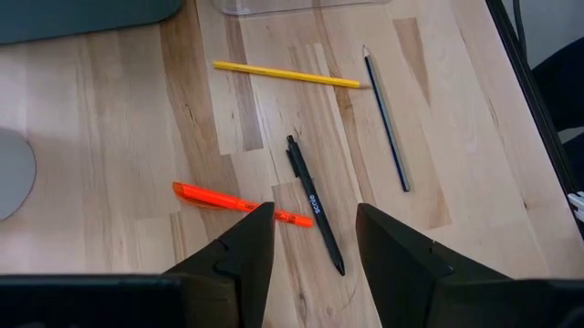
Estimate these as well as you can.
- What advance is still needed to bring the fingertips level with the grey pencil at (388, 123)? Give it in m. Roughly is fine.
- 0.23m in the pointing direction.
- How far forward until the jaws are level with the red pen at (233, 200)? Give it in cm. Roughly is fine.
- 16cm in the pointing direction.
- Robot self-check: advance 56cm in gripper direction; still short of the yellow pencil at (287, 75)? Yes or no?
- No.
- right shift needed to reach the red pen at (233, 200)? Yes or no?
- No.
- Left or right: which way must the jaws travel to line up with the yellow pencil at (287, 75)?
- It's left for the yellow pencil at (287, 75).
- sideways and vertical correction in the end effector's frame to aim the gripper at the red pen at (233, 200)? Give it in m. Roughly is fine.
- Move 0.07m left and 0.07m down.
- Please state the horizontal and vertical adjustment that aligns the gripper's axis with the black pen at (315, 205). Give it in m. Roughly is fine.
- The gripper should go 0.01m right and 0.08m down.
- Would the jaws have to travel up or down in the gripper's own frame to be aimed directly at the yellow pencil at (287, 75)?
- You'd move up.
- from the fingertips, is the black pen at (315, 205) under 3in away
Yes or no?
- No.
